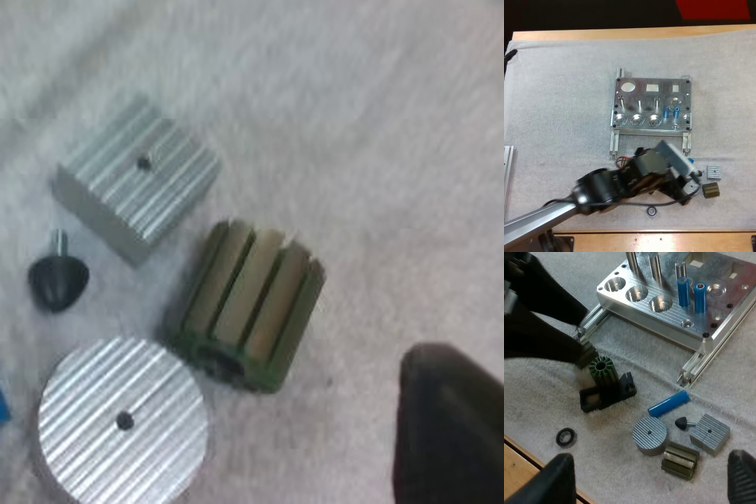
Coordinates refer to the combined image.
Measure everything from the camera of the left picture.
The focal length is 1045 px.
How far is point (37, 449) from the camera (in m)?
0.303
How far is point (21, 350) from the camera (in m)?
0.328
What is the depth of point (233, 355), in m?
0.312
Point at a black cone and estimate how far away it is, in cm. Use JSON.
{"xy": [57, 281], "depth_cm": 32.7}
